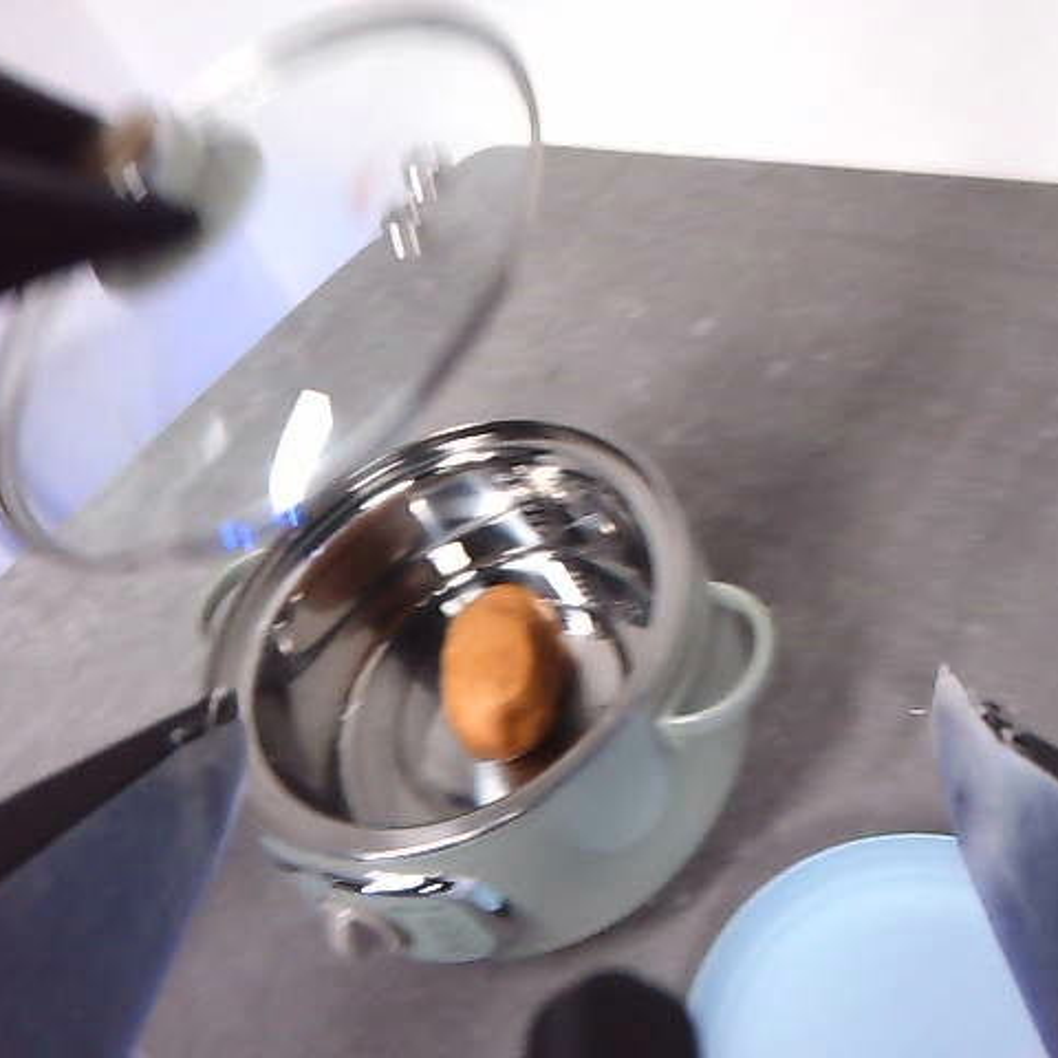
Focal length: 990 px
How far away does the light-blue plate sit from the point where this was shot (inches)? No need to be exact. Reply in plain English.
About 17 inches.
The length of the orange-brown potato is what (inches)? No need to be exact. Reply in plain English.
3 inches.
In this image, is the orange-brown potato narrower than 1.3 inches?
no
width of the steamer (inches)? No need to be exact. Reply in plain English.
Probably around 8 inches.
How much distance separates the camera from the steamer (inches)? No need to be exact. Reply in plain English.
18 inches or so.
